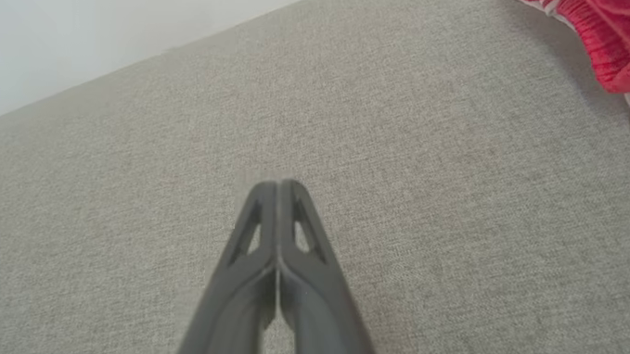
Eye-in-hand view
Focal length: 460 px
Distance from camera to point (18, 81): does it exceed 100cm? Write 1 for yes and 0 for no.
0
Tell me the distance from the viewpoint to point (530, 15). Use centimetres. Number only.
26.0
When you look at this picture and think about how far things are from the camera, which would you say is nearer, point (316, 176) or point (513, 297)?
point (513, 297)
how far away is point (478, 55) from the camera in this shot
Use centimetres. Number only.
24.8
